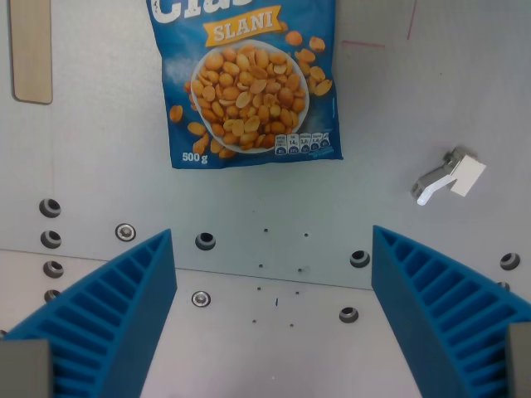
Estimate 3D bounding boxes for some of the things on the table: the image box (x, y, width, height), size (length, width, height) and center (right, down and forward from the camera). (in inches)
1. metal bracket: [411, 147, 75, 59], [2.2, 1.2, 0.8], [5.9, -0.6, 16.3] in

